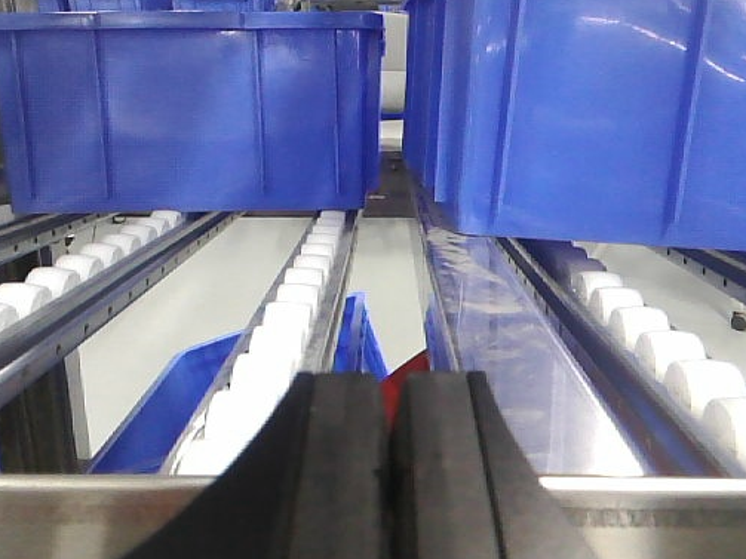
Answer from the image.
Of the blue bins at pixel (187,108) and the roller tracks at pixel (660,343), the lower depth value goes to the roller tracks.
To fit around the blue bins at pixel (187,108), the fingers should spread 17 centimetres.
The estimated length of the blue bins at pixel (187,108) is 32 centimetres.
